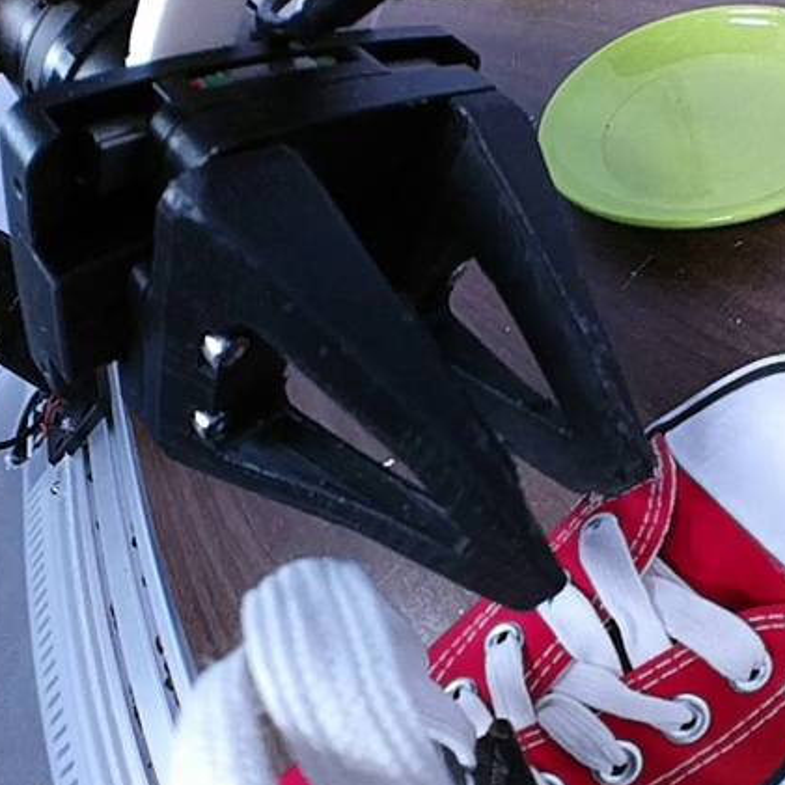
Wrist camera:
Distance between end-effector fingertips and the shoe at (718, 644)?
2.1 in
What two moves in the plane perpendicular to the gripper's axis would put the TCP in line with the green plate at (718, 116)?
4.2 in right, 4.2 in up
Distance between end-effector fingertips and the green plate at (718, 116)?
9.8 in
